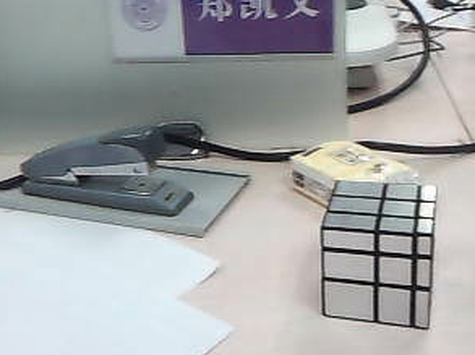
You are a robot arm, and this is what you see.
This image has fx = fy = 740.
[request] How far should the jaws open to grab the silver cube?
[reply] 0.058 metres
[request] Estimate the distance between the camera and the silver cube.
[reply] 0.384 metres
